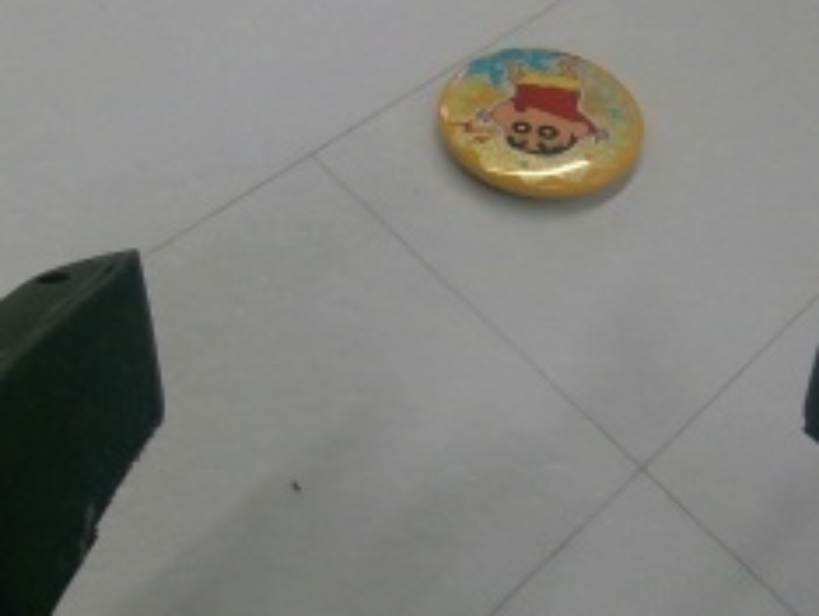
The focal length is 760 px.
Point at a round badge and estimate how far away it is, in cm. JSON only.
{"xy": [540, 113], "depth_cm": 16.0}
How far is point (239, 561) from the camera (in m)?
0.122
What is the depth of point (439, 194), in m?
0.158
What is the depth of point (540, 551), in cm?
12.4
